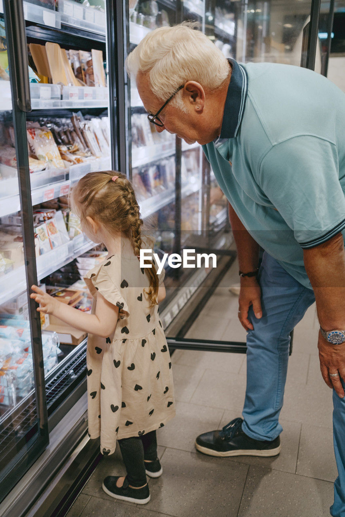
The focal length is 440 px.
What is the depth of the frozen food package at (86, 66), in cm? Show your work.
Edges: (85, 51), (89, 86)
Actual size ≈ 17.1 cm
Size in the image = √((89 - 85)² + (86 - 51)²) = 35 px
Distance = focal length × actual size / size in the image = 440 × 17.1 / 35 = 215.0 cm
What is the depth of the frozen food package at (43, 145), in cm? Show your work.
Edges: (31, 122), (50, 168)
Actual size ≈ 21.9 cm
Size in the image = √((50 - 31)² + (168 - 122)²) = 50 px
Distance = focal length × actual size / size in the image = 440 × 21.9 / 50 = 192.7 cm
